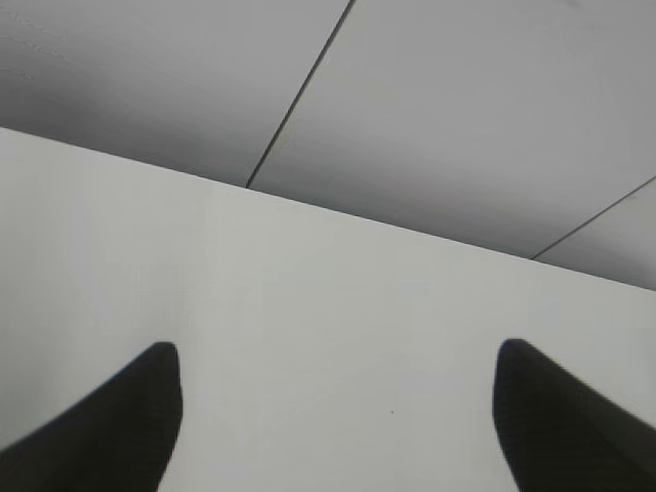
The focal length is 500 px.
[request] Which one is farther, camera-wise: the point at (398, 69) or the point at (37, 318)?
1: the point at (398, 69)
2: the point at (37, 318)
[reply] 1: the point at (398, 69)
[request] Could you estimate how much farther the point at (623, 265) is from the camera than the point at (286, 55)?
1: 250 mm
2: 127 mm
3: 491 mm
4: 965 mm
[reply] 1: 250 mm
[request] Determine the additional camera distance of the point at (235, 141) over the point at (240, 51).
1: 72 mm
2: 33 mm
[reply] 1: 72 mm
[request] Range to the point at (44, 393)?
1: 461 mm
2: 1194 mm
3: 286 mm
4: 742 mm
[reply] 3: 286 mm
[request] Give an estimate of the distance between the point at (623, 265) and the point at (37, 318).
1: 659 mm
2: 435 mm
[reply] 1: 659 mm
[request] Give me the direct distance from the point at (235, 141) to the point at (240, 51).
1: 201 mm
2: 904 mm
3: 95 mm
4: 426 mm
[reply] 3: 95 mm
